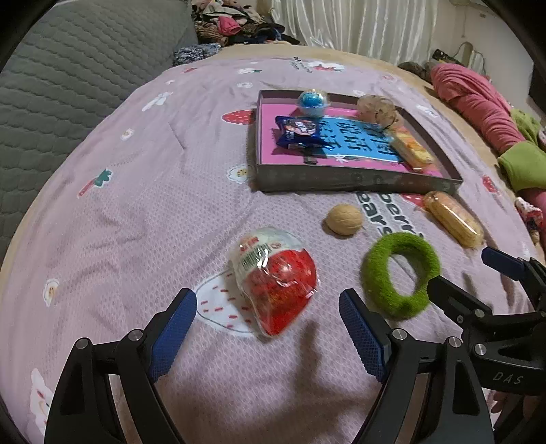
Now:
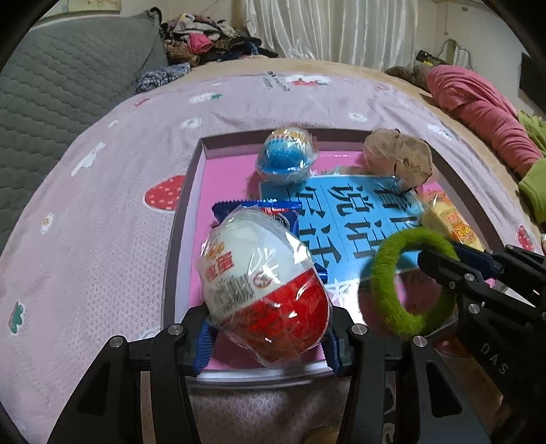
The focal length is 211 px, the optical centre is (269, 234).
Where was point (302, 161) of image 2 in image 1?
[322, 104]
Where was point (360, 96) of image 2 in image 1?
[366, 81]
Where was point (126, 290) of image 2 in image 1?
[218, 152]
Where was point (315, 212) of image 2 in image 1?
[327, 130]
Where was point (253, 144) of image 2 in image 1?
[291, 98]
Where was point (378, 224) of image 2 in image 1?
[363, 139]
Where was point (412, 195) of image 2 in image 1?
[387, 133]
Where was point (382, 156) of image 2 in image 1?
[368, 110]
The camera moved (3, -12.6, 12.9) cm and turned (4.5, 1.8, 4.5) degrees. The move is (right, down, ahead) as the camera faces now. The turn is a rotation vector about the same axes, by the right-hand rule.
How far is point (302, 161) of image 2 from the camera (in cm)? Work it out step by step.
In image 1: (322, 104)
Lens distortion: too large to triangulate
Estimated depth ≈ 16.8 cm
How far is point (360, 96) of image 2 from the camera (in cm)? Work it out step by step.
In image 1: (366, 81)
Lens distortion: too large to triangulate
Estimated depth ≈ 38.2 cm
